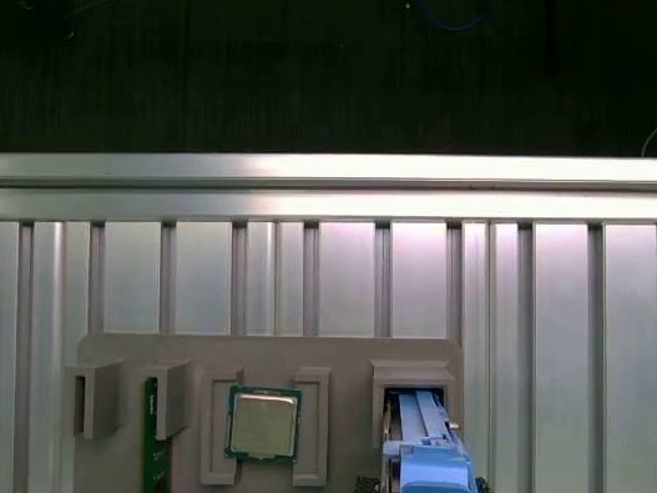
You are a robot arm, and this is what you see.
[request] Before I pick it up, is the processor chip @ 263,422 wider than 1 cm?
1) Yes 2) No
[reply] 1) Yes
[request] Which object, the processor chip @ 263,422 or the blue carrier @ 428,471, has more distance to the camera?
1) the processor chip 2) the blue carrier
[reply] 1) the processor chip
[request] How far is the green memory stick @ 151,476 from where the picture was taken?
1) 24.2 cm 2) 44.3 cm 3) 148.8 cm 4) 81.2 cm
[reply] 1) 24.2 cm
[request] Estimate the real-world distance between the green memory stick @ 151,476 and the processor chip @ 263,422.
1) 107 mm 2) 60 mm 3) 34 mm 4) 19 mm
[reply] 2) 60 mm
